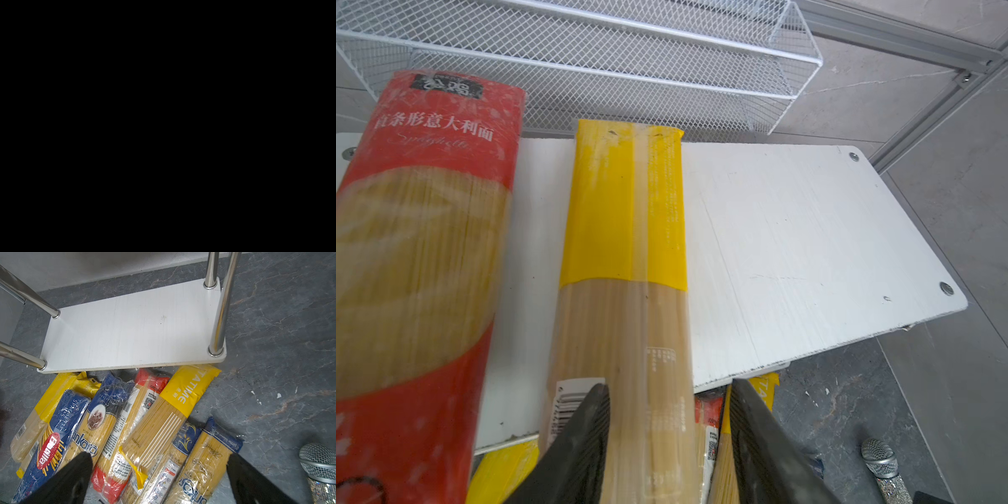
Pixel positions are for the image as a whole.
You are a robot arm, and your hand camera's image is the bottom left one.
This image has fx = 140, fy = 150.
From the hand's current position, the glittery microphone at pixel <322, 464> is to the right.
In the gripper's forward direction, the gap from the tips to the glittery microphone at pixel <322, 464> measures 7.4 centimetres.
